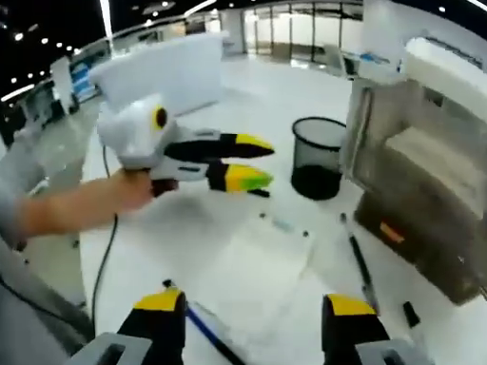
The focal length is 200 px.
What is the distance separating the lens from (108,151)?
1.603 feet

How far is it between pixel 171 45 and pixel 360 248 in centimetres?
58.3

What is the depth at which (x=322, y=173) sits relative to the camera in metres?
0.253

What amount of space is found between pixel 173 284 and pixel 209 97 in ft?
1.817

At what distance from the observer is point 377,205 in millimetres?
198

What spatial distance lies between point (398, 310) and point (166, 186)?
0.324 meters

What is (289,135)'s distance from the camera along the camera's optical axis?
17.02 inches

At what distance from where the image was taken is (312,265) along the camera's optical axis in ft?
0.694

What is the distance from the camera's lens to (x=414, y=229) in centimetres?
15.9

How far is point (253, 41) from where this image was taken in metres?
5.231

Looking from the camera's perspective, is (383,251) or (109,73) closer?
(383,251)

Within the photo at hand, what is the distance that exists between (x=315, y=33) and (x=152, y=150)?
19.623 ft

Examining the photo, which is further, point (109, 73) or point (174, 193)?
point (109, 73)

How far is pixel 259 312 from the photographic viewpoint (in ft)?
0.583

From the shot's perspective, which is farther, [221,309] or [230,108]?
[230,108]

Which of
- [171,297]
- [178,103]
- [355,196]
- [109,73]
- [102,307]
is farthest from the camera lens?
[178,103]

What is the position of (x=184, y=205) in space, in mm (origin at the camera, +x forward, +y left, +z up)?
(302, 92, -35)

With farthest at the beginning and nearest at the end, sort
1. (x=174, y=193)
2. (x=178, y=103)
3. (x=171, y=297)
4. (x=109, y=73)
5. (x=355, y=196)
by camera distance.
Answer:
(x=178, y=103)
(x=109, y=73)
(x=174, y=193)
(x=355, y=196)
(x=171, y=297)

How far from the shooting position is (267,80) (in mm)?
833

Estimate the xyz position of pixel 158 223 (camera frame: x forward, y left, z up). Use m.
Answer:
(0.280, 0.128, -0.059)

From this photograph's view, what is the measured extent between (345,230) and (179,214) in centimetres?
24.0

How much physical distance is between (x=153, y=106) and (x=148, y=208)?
18.0cm

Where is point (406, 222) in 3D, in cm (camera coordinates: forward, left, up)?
(16.5, -17.9, -3.9)
